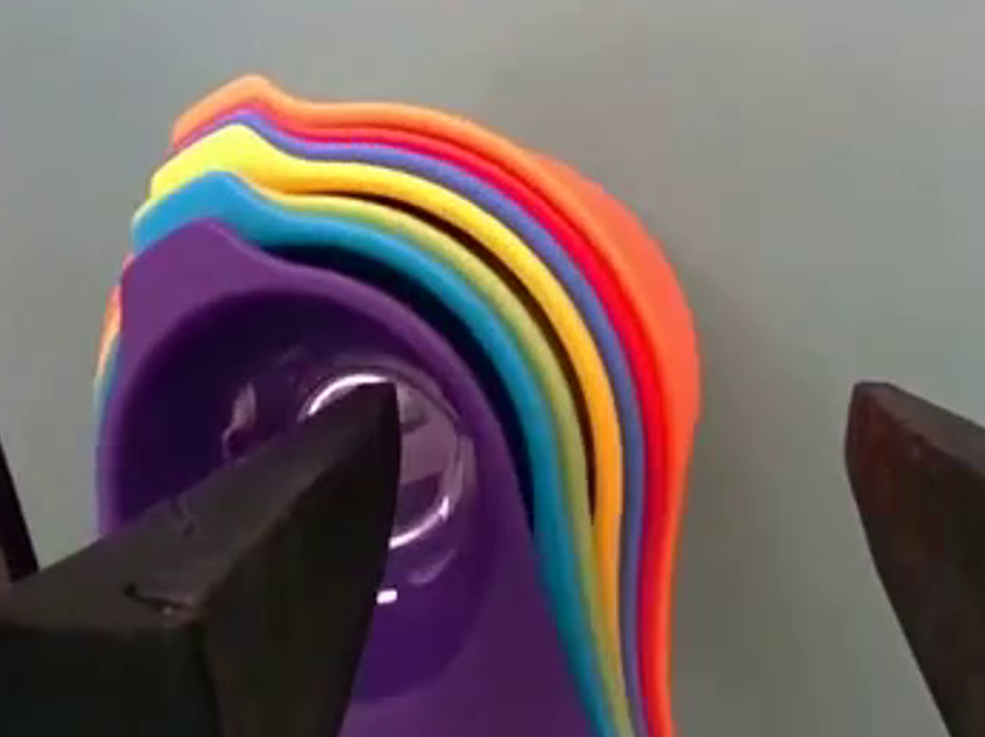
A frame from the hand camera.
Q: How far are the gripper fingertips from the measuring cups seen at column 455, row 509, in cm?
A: About 2.5cm straight-line.
